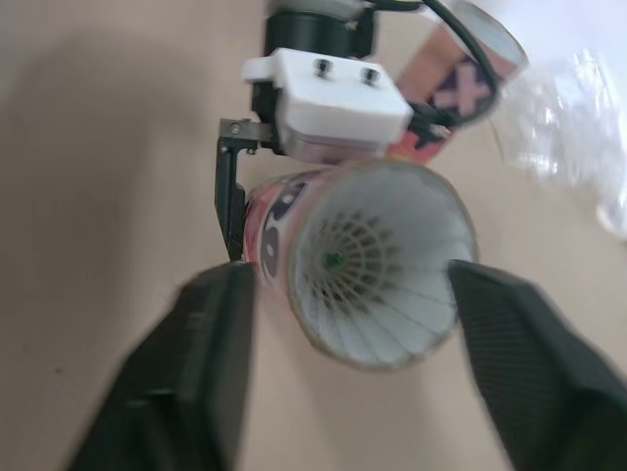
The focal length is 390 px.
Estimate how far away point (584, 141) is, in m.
0.480
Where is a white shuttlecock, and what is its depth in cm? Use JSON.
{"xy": [379, 237], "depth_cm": 15.3}
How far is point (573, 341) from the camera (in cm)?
6.4
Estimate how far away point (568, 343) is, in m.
0.064
